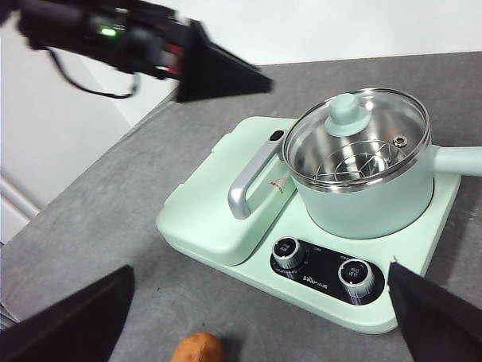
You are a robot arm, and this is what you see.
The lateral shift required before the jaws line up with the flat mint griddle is 6.2 cm to the left.
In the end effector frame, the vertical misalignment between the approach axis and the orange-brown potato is 23.8 cm down.
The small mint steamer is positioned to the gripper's right.
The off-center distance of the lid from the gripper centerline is 10.0 cm to the right.
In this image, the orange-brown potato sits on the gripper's left.
